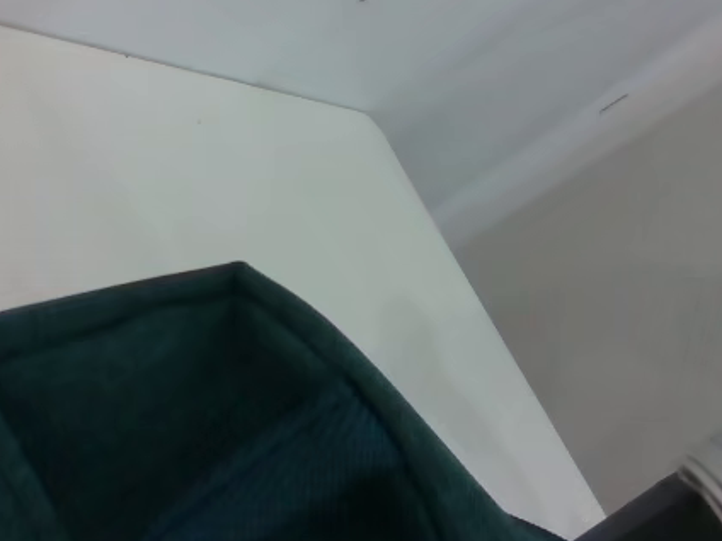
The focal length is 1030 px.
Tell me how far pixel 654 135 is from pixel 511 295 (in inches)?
12.00

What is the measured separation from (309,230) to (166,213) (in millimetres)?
165

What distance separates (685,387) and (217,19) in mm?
1082

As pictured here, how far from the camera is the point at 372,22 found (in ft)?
2.509

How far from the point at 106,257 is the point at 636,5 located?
2.185 feet

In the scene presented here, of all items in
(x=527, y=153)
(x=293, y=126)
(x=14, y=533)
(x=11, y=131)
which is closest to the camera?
(x=14, y=533)

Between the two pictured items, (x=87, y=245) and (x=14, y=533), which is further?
(x=87, y=245)

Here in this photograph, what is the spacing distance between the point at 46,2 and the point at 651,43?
775 mm

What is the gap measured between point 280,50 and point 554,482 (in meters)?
0.417

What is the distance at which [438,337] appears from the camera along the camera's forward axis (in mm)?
826

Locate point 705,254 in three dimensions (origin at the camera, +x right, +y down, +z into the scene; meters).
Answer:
(0.479, -0.023, 1.495)

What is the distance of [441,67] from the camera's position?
92.3cm

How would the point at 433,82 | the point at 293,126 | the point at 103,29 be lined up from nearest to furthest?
the point at 103,29
the point at 293,126
the point at 433,82

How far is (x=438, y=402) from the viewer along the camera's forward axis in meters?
0.758

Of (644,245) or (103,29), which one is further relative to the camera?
(644,245)

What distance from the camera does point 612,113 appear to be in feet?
4.407

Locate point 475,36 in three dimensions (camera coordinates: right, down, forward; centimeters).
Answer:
(9.6, -19.8, 88.6)

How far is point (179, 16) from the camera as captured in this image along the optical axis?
2.044 ft

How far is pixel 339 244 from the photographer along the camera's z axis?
76.1cm

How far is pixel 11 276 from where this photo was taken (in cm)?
44.8

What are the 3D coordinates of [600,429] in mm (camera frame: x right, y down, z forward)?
(348, 233, 1553)

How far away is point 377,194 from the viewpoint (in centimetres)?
87.7

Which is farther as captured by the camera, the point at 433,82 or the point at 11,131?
the point at 433,82
